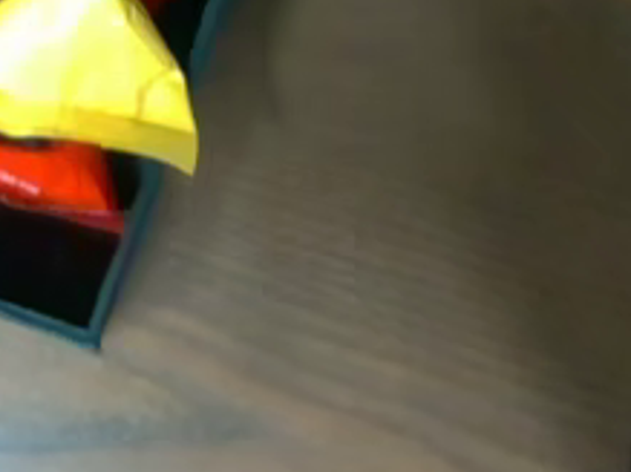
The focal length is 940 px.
depth of the spot at x=133, y=84 = 20.8 cm
depth of the spot at x=50, y=223 = 28.9 cm
depth of the spot at x=231, y=418 = 30.4 cm
